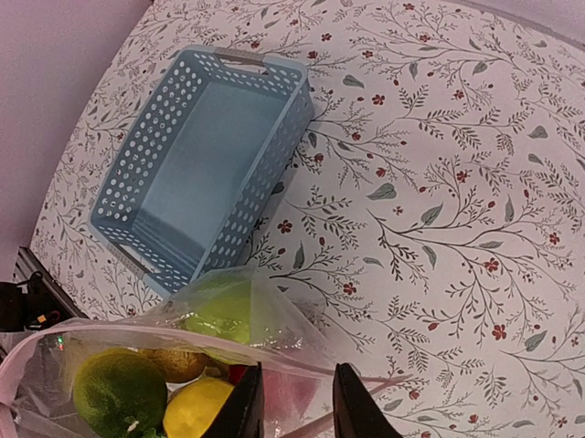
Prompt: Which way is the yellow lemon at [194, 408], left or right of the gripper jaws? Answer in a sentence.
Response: Relative to the end effector, the yellow lemon at [194, 408] falls on the left.

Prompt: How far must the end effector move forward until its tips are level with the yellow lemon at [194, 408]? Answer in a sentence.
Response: Looking down the gripper's axis, the fingertips are behind the yellow lemon at [194, 408] by 0.032 meters.

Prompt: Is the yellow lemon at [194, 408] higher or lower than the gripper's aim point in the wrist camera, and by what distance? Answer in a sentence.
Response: In the wrist camera image, the vertical offset of the yellow lemon at [194, 408] from the gripper's pointing line is 0.085 meters down.

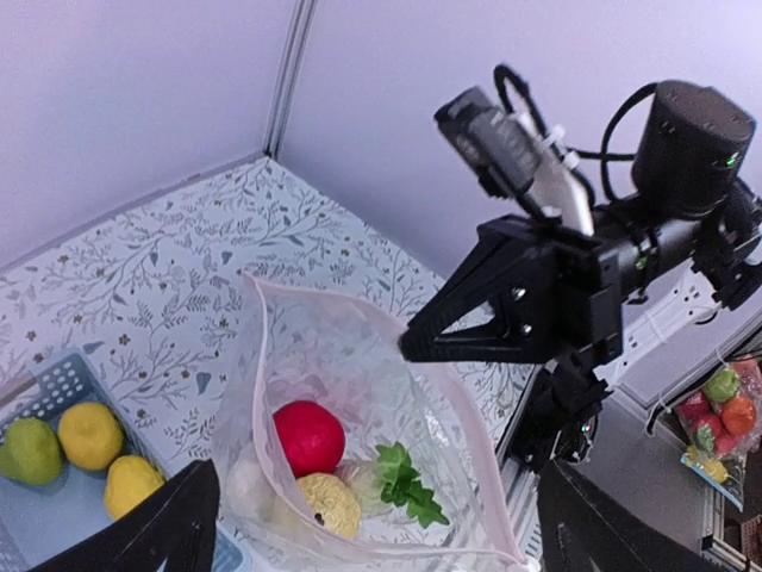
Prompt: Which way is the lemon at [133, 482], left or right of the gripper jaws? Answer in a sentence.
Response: Relative to the end effector, the lemon at [133, 482] falls on the left.

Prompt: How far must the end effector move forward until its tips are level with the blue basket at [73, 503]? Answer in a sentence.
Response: Looking down the gripper's axis, the fingertips are behind the blue basket at [73, 503] by 0.109 meters.

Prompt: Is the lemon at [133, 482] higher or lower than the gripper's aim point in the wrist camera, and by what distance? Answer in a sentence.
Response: In the wrist camera image, the vertical offset of the lemon at [133, 482] from the gripper's pointing line is 0.214 meters down.

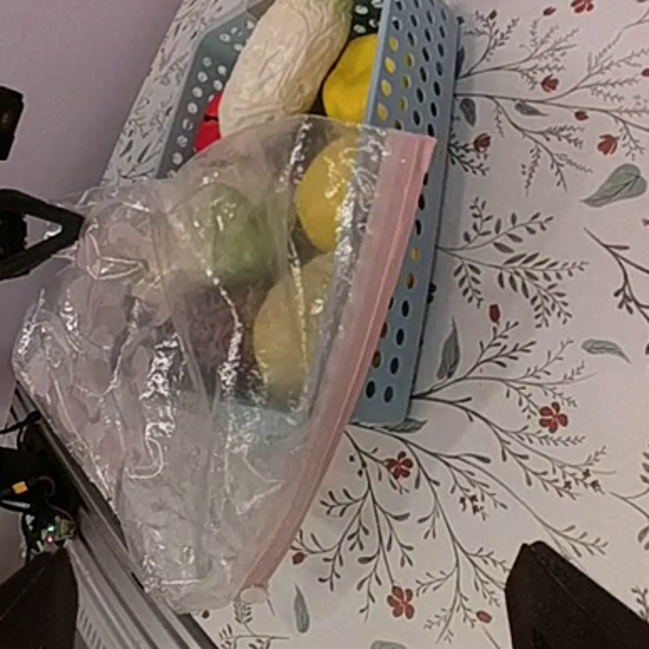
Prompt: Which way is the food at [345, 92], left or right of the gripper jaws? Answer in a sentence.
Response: Relative to the end effector, the food at [345, 92] falls on the right.

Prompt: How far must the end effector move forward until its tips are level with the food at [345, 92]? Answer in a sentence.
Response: Looking down the gripper's axis, the fingertips are behind the food at [345, 92] by 0.274 meters.

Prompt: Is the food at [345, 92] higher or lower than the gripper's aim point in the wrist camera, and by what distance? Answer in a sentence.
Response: In the wrist camera image, the vertical offset of the food at [345, 92] from the gripper's pointing line is 0.057 meters up.

